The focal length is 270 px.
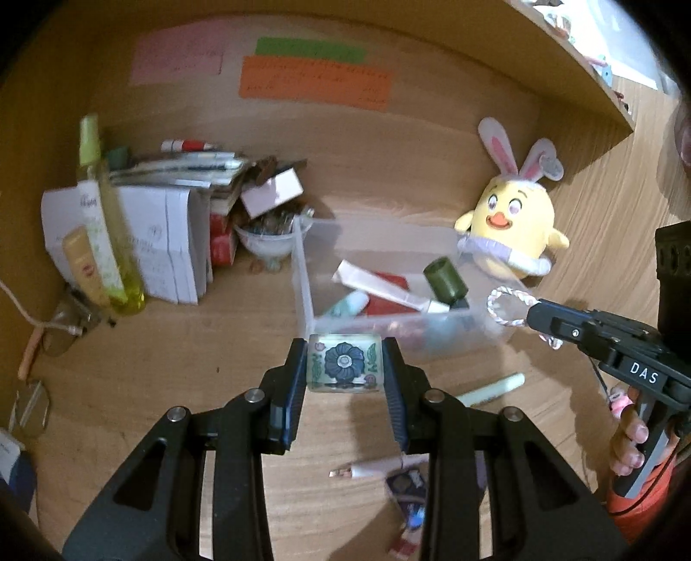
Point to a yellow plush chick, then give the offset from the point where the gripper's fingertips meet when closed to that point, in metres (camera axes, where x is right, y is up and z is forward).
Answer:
[510, 233], offset (0.253, 0.104, 0.216)

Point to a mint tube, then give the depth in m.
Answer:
[497, 389], 0.221 m

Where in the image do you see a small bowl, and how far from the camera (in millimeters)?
(272, 242), 308 millimeters

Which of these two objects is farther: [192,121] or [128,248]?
[192,121]

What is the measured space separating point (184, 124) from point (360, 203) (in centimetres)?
30.2

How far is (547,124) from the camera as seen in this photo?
0.333 meters

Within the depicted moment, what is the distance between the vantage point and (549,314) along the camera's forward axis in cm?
13.8

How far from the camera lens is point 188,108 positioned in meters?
0.263

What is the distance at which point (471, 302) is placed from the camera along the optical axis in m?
0.354

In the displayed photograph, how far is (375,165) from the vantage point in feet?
1.256

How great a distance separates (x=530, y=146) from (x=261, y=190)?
0.509 metres

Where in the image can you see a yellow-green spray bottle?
(108, 233)

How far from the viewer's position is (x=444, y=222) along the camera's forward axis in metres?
0.474

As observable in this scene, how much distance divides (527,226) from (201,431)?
1.435 feet

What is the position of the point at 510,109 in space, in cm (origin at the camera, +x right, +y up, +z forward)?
(30.1, 30.9, 34.0)

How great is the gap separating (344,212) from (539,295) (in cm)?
38.9

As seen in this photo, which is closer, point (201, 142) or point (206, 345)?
point (206, 345)

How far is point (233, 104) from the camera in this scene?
28.0 centimetres

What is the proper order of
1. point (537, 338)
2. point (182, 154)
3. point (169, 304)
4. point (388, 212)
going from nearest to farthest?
1. point (169, 304)
2. point (182, 154)
3. point (537, 338)
4. point (388, 212)

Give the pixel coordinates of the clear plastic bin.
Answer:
(302, 276)

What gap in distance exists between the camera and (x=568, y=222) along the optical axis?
0.334 m

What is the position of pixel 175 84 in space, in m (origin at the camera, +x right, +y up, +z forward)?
(-0.233, 0.267, 0.232)
